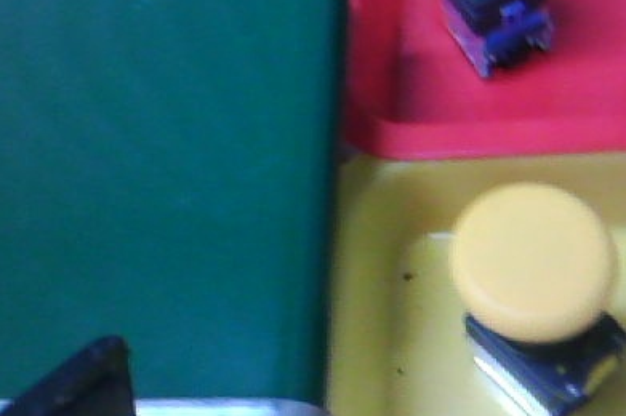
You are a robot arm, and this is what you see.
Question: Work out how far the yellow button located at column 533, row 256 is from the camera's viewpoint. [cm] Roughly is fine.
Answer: around 18 centimetres

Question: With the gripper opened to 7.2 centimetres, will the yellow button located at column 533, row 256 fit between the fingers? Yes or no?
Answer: yes

